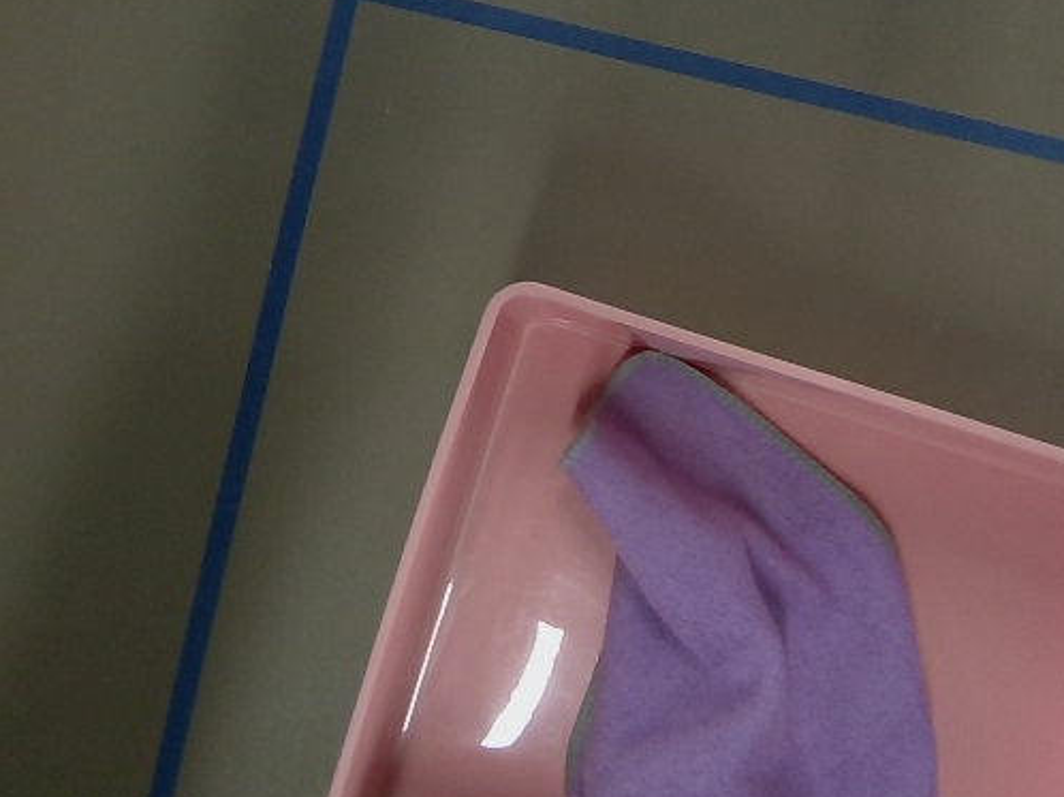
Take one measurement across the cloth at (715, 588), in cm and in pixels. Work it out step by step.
Physical size ≈ 12.1 cm
Edge pixels: (612, 589), (905, 587)
Apparent size = √((905 − 612)² + (589 − 587)²) = 293 px
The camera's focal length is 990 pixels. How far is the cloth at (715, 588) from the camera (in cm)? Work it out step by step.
Depth = focal length × physical size / apparent size = 990 × 12.1 / 293 = 40.9 cm
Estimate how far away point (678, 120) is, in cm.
42.4
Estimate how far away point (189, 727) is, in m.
0.417
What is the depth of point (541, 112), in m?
0.423
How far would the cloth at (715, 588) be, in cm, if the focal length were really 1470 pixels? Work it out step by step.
Depth = focal length × physical size / apparent size = 1470 × 12.1 / 293 = 60.7 cm
